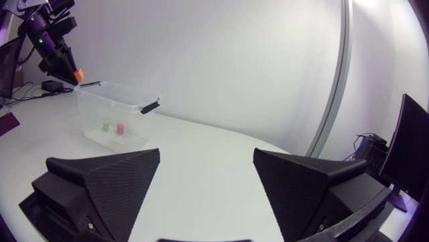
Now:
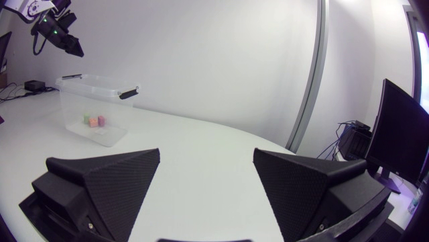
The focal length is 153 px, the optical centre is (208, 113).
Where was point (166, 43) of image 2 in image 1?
[188, 49]
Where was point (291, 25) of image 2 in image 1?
[315, 32]
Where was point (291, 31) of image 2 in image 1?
[314, 39]
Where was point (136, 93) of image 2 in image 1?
[157, 105]
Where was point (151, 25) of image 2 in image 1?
[172, 30]
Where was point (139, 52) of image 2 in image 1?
[159, 58]
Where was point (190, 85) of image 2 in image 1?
[212, 92]
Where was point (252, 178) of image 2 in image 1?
hidden
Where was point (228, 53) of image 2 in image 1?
[251, 61]
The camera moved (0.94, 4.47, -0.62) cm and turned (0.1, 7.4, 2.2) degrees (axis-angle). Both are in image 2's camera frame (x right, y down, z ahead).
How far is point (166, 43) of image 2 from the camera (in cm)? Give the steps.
In image 1: (188, 49)
Lens distortion: too large to triangulate
Estimated depth ≈ 69.8 cm
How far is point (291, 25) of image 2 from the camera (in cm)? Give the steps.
In image 1: (315, 32)
Lens distortion: too large to triangulate
Estimated depth ≈ 71.4 cm
